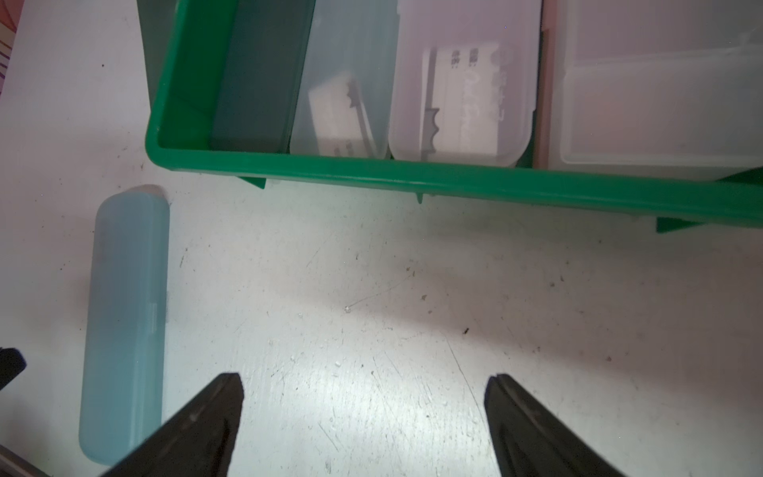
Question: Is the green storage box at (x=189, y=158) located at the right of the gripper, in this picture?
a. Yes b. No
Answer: b

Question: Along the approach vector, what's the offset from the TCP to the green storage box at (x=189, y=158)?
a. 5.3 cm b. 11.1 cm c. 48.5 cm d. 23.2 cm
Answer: b

